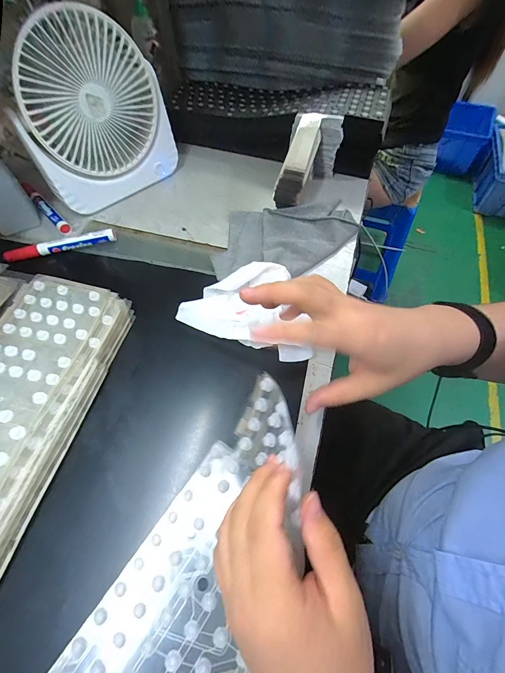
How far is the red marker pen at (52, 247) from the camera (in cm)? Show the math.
Edges: (2, 258), (115, 234)
Physical size across the view ≈ 15.4 cm
Size in pixels = sqrt((115 - 2)^2 + (258 - 234)^2) = 116 px
Focal length ≈ 300 px
Depth = focal length * physical size / size in pixels = 300 * 15.4 / 116 = 39.8 cm
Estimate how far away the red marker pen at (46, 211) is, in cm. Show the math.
Edges: (22, 183), (70, 233)
Physical size across the view ≈ 10.3 cm
Size in pixels = sqrt((70 - 22)^2 + (233 - 183)^2) = 69 px
Depth = focal length * physical size / size in pixels = 300 * 10.3 / 69 = 44.8 cm
